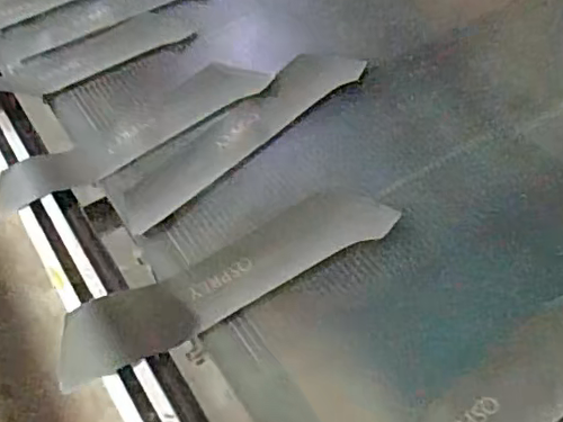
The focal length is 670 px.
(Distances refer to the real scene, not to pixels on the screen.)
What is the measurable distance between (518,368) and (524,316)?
0.061m

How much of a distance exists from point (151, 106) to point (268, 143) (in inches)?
9.02

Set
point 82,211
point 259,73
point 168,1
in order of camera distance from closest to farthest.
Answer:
point 82,211 < point 259,73 < point 168,1

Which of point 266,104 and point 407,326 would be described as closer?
point 407,326

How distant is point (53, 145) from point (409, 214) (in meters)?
0.560

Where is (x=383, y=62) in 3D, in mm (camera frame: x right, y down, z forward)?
(166, -243, 1090)

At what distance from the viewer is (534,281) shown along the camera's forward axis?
77.6 centimetres

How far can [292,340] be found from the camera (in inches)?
30.91

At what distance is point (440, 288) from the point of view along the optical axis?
0.802 m

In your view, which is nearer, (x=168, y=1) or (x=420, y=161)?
(x=420, y=161)

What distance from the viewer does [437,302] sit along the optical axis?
79.1cm

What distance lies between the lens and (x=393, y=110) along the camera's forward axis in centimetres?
101.4

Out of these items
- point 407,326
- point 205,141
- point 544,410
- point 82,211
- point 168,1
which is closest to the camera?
point 544,410

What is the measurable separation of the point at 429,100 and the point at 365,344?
0.420 metres

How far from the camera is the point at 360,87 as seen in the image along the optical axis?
41.78 inches

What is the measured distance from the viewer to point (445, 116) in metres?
0.982

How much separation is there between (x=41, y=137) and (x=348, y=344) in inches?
23.51

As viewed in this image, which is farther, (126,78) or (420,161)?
(126,78)

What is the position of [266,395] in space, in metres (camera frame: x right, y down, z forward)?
(-0.017, 0.203, 0.734)

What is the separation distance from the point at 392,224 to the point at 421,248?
0.057 metres

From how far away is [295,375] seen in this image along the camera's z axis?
2.461 feet

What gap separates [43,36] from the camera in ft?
4.115

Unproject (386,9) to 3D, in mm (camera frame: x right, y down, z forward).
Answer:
(191, -365, 1207)
